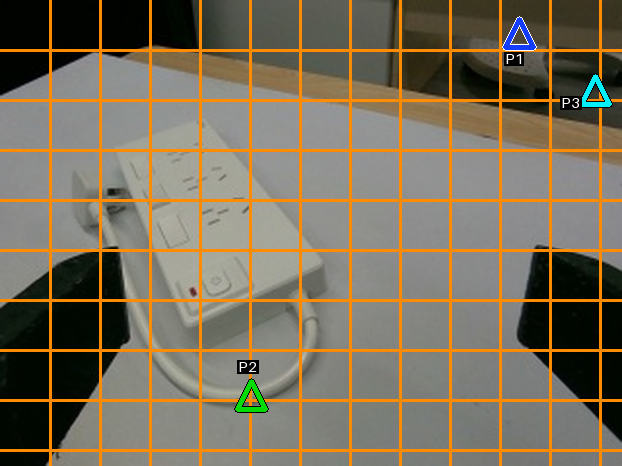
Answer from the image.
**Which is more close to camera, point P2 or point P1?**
point P2

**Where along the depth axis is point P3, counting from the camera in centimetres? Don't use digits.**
one hundred sixty-four centimetres

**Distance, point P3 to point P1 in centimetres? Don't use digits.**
fifty-nine centimetres

